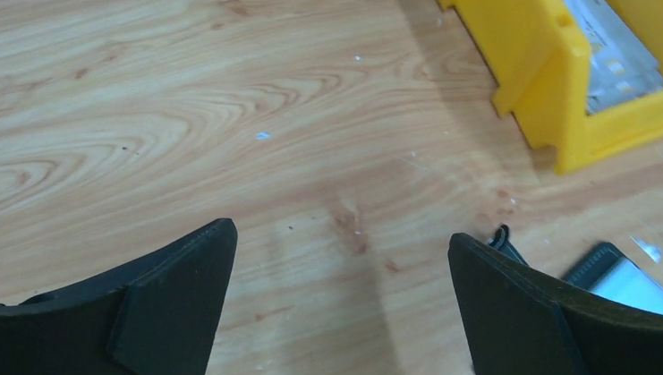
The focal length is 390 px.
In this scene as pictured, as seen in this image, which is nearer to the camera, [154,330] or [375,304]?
[154,330]

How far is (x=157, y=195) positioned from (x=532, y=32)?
22.1cm

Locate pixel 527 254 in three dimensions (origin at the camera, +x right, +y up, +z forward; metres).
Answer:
(0.107, -0.037, 0.208)

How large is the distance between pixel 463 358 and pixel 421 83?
0.537 ft

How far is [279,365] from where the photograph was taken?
0.19 m

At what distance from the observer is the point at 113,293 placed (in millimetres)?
83

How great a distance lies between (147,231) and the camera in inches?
8.69

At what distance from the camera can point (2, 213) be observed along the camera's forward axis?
0.23 metres

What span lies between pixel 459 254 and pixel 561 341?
0.06 metres

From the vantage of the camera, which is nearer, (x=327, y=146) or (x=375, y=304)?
(x=375, y=304)

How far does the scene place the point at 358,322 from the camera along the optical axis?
0.20 metres

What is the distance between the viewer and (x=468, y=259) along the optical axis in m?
0.12

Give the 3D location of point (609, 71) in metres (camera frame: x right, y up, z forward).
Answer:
(0.174, 0.073, 0.236)

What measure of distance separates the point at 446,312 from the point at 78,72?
0.908 ft

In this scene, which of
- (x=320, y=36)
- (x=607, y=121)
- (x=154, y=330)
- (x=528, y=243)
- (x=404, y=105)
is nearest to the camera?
(x=154, y=330)

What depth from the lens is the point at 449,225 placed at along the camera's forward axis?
0.707 ft

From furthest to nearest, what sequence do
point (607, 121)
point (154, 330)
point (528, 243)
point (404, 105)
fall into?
1. point (404, 105)
2. point (528, 243)
3. point (607, 121)
4. point (154, 330)

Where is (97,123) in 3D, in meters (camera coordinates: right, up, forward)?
(-0.148, 0.040, 0.246)

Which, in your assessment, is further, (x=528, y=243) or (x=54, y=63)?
(x=54, y=63)

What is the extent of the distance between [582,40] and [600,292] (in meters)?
0.12

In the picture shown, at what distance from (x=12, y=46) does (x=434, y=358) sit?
336 millimetres

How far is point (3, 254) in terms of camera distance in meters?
0.22

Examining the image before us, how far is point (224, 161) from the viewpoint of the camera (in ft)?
0.77
